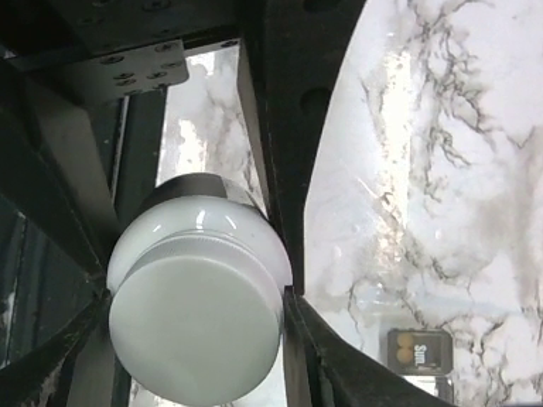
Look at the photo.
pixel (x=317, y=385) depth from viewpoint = 9.1 cm.
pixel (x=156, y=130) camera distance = 41.2 cm.
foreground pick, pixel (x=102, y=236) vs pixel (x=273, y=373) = Pixel (x=102, y=236).
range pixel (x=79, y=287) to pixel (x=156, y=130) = 12.9 cm.
